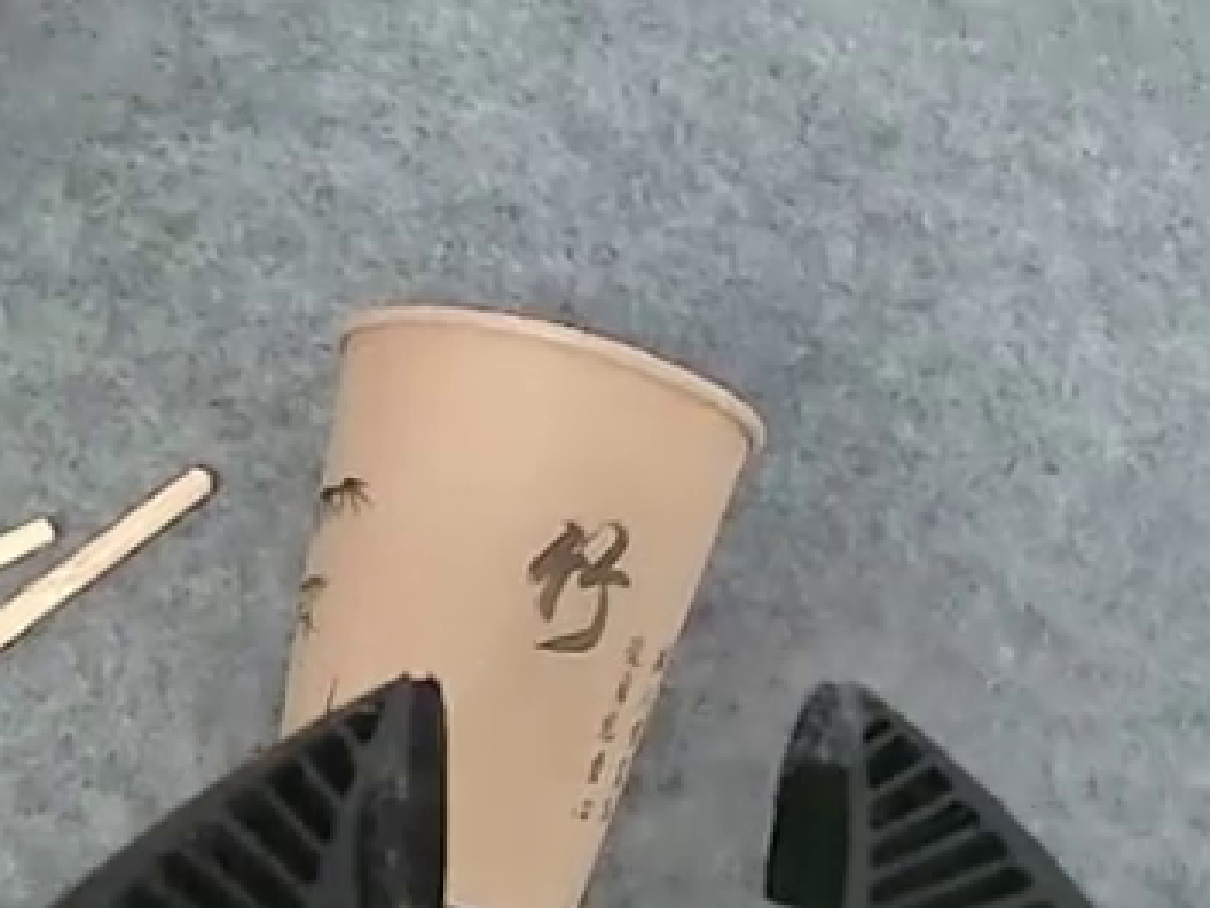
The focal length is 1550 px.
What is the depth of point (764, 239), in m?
0.339
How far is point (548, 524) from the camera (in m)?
0.237
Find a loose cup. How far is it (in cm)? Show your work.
Position in the image: (520, 600)
Opposite edges: (314, 539), (660, 674)
Apparent span = √((660 - 314)² + (674 - 539)²) = 371 px
True span ≈ 6.0 cm
Distance = focal length · true span / apparent span = 1550 · 6.0 / 371 = 25.1 cm
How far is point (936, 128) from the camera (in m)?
0.362
